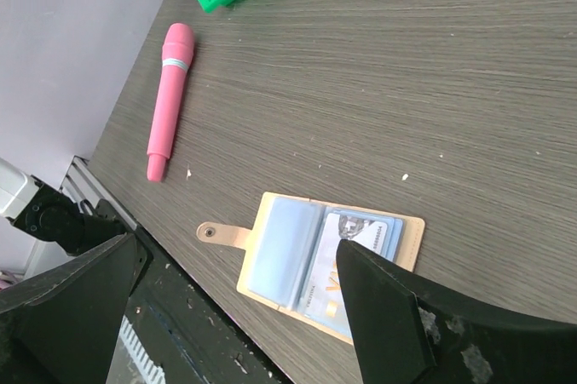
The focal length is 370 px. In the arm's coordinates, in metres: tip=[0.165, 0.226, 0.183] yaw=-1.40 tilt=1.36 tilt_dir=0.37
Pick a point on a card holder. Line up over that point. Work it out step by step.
Card holder: at (277, 255)
Going straight down, the gripper lands at: (398, 297)
Offset right in the image ≈ -0.097 m
Offset up in the image ≈ 0.047 m
Image right, in the arm's axes = (cos(yaw), sin(yaw)) = (cos(-1.40), sin(-1.40)) = (0.170, -0.985)
Image up, in the arm's axes = (-sin(yaw), cos(yaw)) = (0.985, 0.170)
Move = offset right × image right + offset up × image up = -0.097 × (0.170, -0.985) + 0.047 × (0.985, 0.170) = (0.030, 0.104) m
New position = tip + move = (0.165, 0.226) + (0.030, 0.104) = (0.195, 0.330) m
Distance to move = √(0.030² + 0.104²) = 0.108 m
Already lined up (within 0.02 m)? 0.108 ≥ 0.02, so no
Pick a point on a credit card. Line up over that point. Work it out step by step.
Credit card: at (324, 272)
Going straight down, the gripper lands at: (398, 297)
Offset right in the image ≈ -0.053 m
Offset up in the image ≈ 0.024 m
Image right, in the arm's axes = (cos(yaw), sin(yaw)) = (cos(-1.40), sin(-1.40)) = (0.170, -0.985)
Image up, in the arm's axes = (-sin(yaw), cos(yaw)) = (0.985, 0.170)
Move = offset right × image right + offset up × image up = -0.053 × (0.170, -0.985) + 0.024 × (0.985, 0.170) = (0.015, 0.056) m
New position = tip + move = (0.165, 0.226) + (0.015, 0.056) = (0.180, 0.282) m
Distance to move = √(0.015² + 0.056²) = 0.058 m
Already lined up (within 0.02 m)? 0.058 ≥ 0.02, so no
